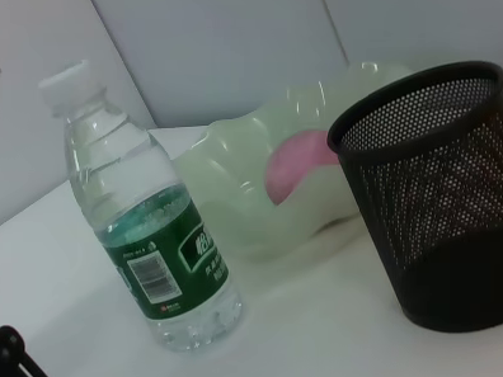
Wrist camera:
> Out of the pen holder and the bottle, which one is the farther away?
bottle
> Hey, how wide's the bottle? In millimetres, please. Just the number.
56
> How long is the bottle, measured along its longest visible side? In millimetres, please. Just the number.
176
